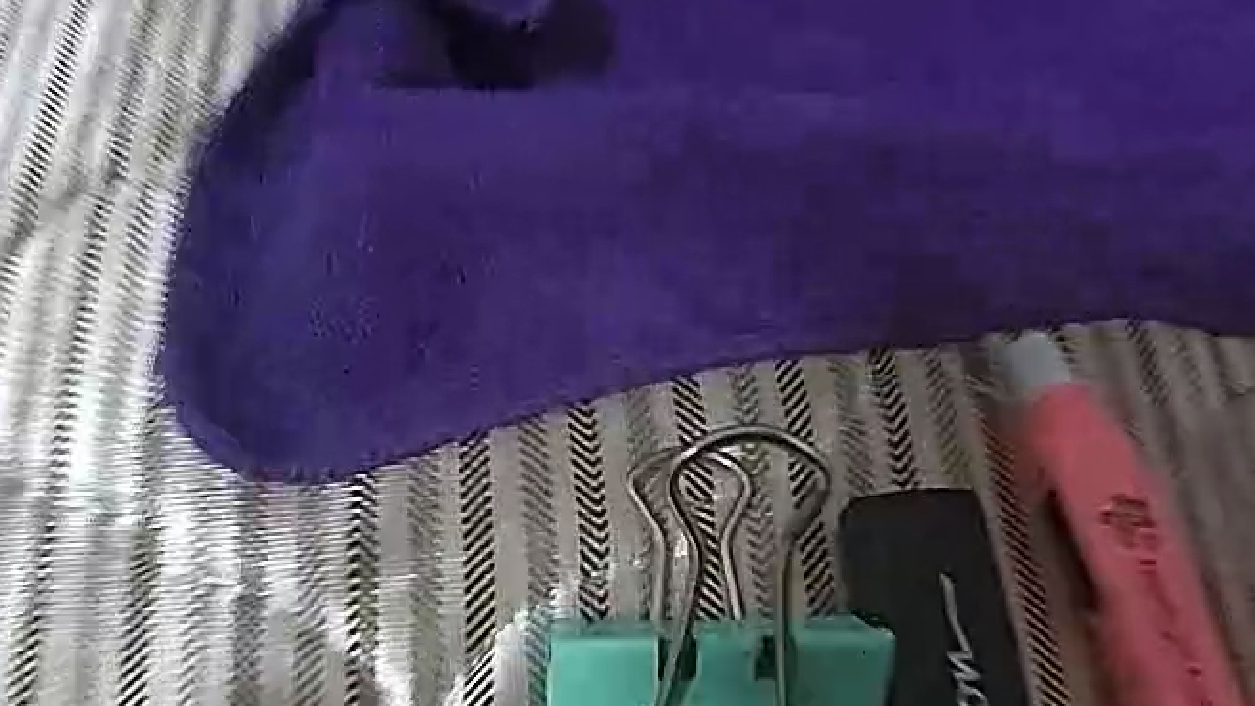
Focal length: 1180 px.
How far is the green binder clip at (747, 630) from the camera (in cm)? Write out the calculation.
Physical size ≈ 3.9 cm
Endpoints: (567, 630), (886, 630)
Apparent size = 886 - 567 = 319 px
Depth = focal length * physical size / apparent size = 1180 * 3.9 / 319 = 14.4 cm
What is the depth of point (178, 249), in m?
0.16
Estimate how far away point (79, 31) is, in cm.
22.0
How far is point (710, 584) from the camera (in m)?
0.16
